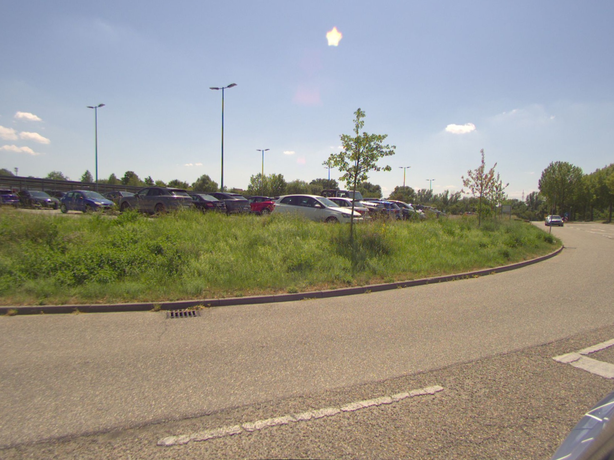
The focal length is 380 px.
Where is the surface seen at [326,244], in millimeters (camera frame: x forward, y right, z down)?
(10187, 513, 381)

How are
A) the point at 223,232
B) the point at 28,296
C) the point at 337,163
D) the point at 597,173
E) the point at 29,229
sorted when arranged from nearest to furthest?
the point at 28,296 → the point at 29,229 → the point at 223,232 → the point at 337,163 → the point at 597,173

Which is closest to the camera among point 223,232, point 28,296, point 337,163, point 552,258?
point 28,296

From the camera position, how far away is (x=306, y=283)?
7.61 metres

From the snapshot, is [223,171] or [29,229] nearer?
[29,229]

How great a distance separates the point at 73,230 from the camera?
853cm

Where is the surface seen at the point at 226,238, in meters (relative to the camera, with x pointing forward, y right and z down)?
(9.74, -2.08, 0.21)

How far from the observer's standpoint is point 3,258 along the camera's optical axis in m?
6.76

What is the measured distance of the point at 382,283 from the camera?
8.20 metres

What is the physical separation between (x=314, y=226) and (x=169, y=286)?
17.9 ft

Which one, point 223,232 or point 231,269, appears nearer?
point 231,269

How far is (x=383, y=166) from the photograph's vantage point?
11344mm

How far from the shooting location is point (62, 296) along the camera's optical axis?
593cm

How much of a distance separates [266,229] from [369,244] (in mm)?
2985

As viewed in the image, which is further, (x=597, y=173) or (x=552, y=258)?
(x=597, y=173)

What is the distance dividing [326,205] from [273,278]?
767 cm

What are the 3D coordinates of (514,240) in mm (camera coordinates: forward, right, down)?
(15588, 8292, 383)

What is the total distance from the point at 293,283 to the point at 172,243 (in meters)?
3.10

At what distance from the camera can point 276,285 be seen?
24.3ft

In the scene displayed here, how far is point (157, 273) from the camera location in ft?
24.7

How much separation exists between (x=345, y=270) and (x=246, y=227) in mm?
3634

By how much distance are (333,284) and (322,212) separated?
288 inches

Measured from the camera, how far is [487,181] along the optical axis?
895 inches
